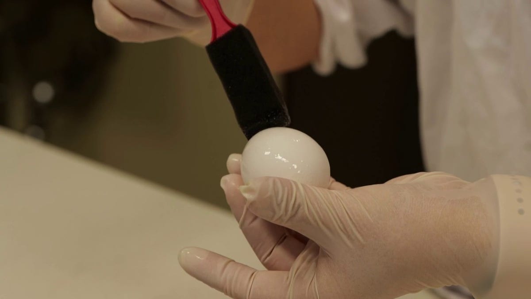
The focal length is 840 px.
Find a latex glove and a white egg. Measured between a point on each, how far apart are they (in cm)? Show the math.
Latex glove: at (353, 238), depth: about 43.1 cm
White egg: at (286, 157), depth: about 45.5 cm
Offset in the image plane: about 5.4 cm
Depth offset = 45.5 - 43.1 = 2.4 cm
Distance = sqrt(offset in the image plane^2 + depth offset^2) = sqrt(5.4^2 + 2.4^2) = 5.9 cm
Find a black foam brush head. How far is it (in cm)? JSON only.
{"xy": [248, 81], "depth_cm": 48.0}
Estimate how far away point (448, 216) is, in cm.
43.2
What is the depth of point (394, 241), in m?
0.430
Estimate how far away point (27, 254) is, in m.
0.552
